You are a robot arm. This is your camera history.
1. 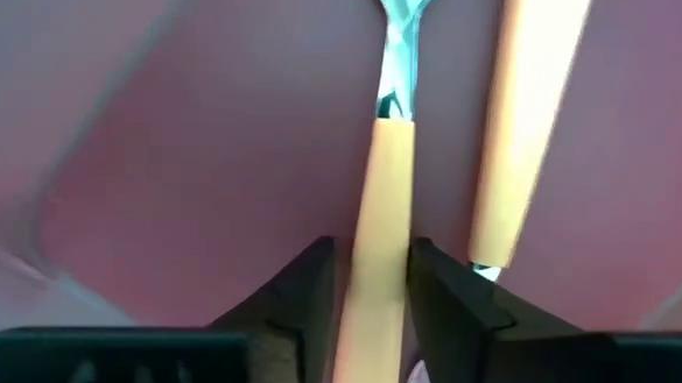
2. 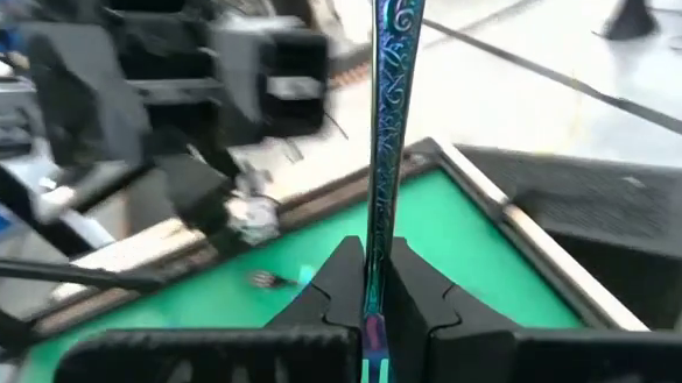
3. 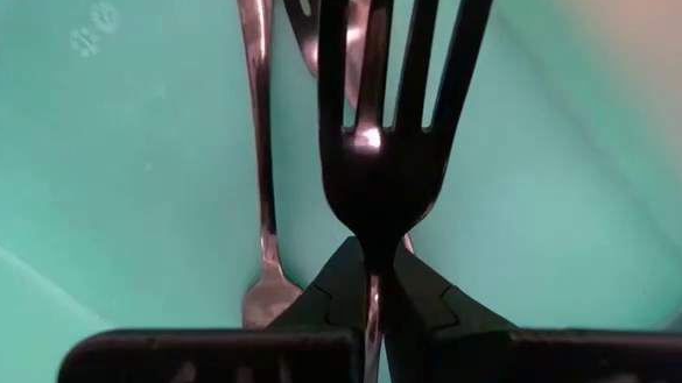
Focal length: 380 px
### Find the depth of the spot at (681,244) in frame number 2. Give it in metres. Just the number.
0.689

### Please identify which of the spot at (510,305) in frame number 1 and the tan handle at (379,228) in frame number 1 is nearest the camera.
spot at (510,305) in frame number 1

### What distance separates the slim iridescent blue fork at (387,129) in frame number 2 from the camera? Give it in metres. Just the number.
0.078

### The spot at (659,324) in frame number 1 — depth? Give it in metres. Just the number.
0.121

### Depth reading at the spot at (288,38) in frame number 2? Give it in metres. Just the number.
0.204

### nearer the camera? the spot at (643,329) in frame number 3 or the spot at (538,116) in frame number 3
spot at (538,116) in frame number 3

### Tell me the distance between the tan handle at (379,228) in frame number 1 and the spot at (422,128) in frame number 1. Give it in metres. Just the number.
0.031

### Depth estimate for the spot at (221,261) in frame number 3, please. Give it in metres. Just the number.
0.134

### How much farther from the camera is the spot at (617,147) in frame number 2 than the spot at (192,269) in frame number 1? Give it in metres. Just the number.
1.563

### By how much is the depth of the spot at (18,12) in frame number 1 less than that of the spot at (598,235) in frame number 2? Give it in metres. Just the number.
0.657

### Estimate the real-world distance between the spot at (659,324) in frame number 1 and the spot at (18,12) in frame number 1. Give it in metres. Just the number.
0.209

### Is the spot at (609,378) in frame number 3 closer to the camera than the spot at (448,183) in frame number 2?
yes

